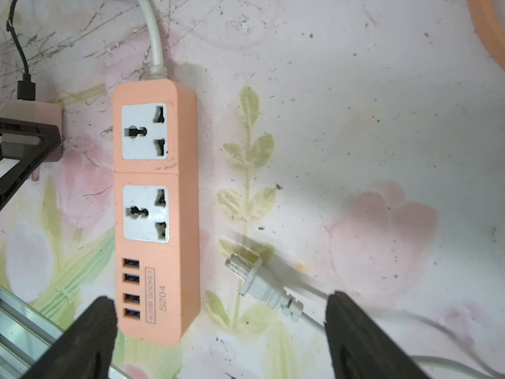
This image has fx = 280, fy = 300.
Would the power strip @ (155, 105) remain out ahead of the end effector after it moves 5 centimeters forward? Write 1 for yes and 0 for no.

1

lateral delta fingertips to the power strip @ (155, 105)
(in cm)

Looks like 4.1 centimeters to the left.

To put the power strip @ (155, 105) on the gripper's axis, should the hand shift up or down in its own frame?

Move the gripper up.

